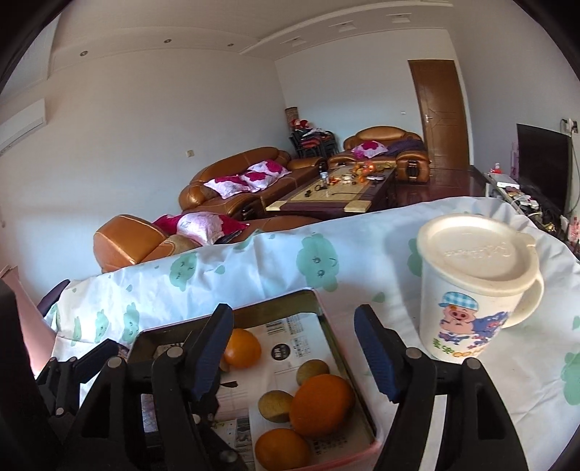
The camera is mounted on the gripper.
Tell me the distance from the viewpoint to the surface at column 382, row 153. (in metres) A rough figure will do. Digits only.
2.9
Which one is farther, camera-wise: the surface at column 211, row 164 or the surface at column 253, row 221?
surface at column 211, row 164
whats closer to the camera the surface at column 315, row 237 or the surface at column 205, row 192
surface at column 315, row 237
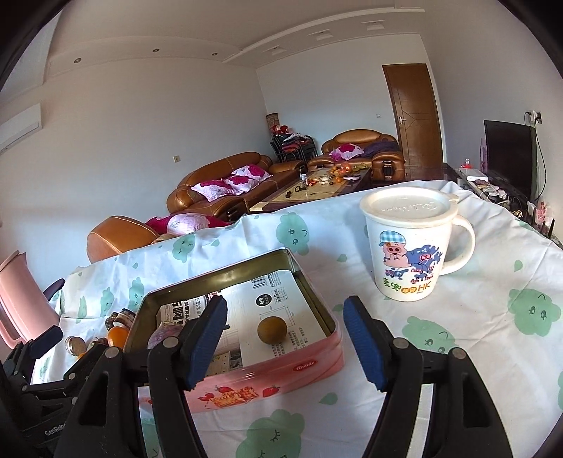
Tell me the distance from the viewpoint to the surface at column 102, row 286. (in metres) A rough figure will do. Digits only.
0.3
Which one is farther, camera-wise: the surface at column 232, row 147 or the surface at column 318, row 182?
surface at column 232, row 147
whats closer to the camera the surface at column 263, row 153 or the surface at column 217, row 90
surface at column 217, row 90
